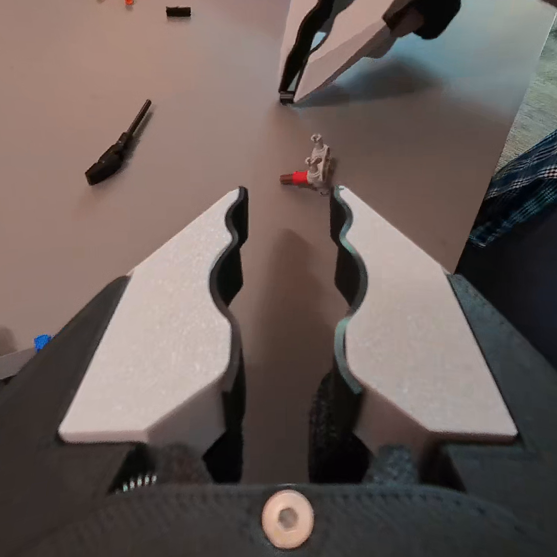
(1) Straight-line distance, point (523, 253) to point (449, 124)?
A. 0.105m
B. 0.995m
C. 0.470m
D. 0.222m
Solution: A
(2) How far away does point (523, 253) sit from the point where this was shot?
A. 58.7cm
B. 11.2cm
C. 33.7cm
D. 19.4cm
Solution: D
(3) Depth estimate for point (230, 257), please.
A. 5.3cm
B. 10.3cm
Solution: B
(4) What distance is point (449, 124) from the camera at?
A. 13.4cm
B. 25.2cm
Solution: B
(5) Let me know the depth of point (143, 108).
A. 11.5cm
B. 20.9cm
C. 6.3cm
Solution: B
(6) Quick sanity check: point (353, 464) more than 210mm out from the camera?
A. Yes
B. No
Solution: B
